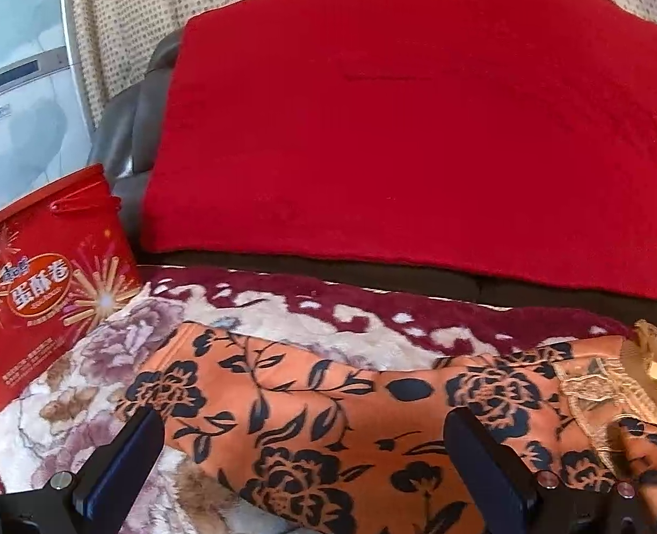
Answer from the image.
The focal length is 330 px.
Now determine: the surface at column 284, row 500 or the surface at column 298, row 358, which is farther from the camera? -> That's the surface at column 298, row 358.
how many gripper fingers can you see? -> Two fingers
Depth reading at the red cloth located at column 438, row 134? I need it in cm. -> 35.9 cm.
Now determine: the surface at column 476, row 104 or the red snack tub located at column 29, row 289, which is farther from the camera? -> The farther one is the surface at column 476, row 104.
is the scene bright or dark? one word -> Bright
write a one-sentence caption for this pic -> A gripper reaches toward an orange cloth with dark flowers, spread on a floral blanket in front of a dark sofa draped in red.
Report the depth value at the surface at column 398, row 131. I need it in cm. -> Close to 37.4 cm.
